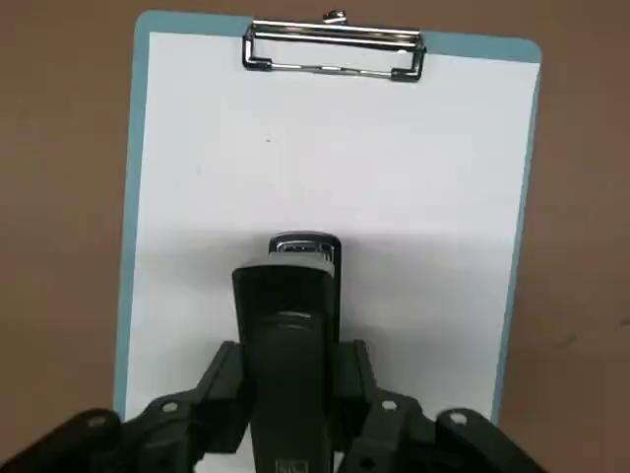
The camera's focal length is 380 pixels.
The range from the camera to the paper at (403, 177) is 8.1 in.
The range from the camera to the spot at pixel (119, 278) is 8.6 in.
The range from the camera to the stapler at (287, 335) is 4.7 in.
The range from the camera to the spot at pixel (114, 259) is 8.6 in.
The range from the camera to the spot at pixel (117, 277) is 8.6 in.
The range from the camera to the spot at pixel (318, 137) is 8.1 in.
